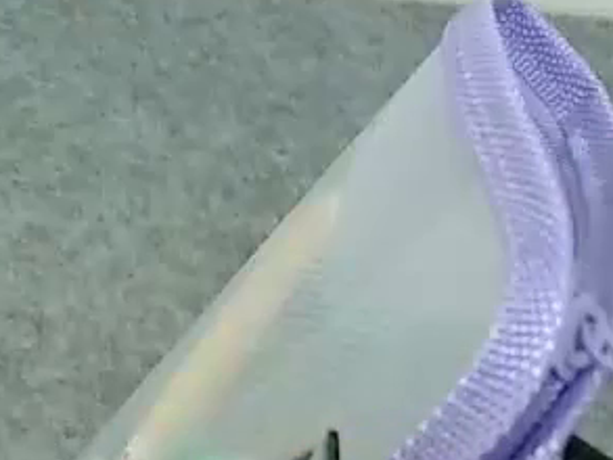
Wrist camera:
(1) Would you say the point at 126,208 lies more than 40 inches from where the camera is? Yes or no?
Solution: no
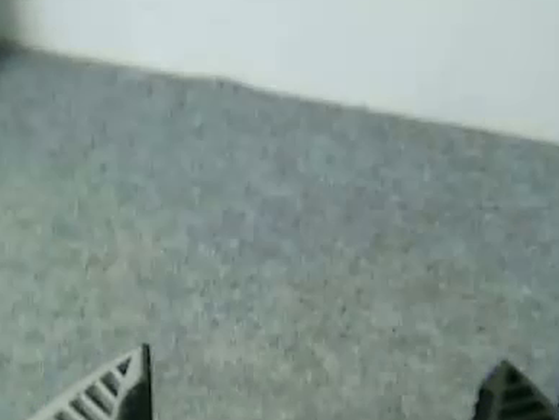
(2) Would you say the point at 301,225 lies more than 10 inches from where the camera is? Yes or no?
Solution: yes
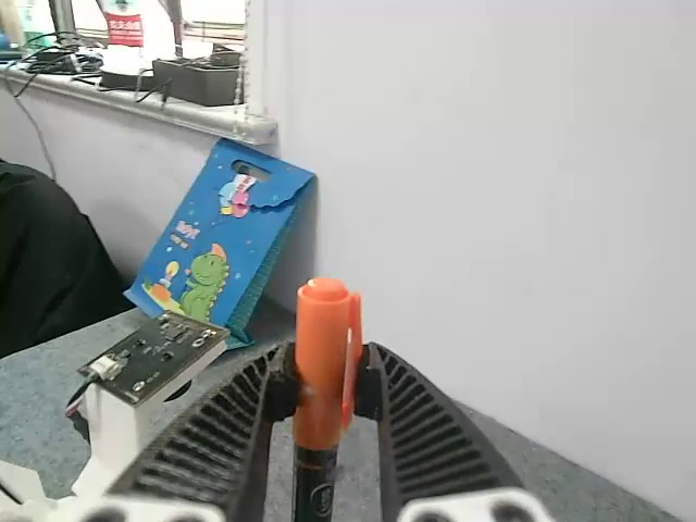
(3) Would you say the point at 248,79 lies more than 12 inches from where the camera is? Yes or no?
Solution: yes
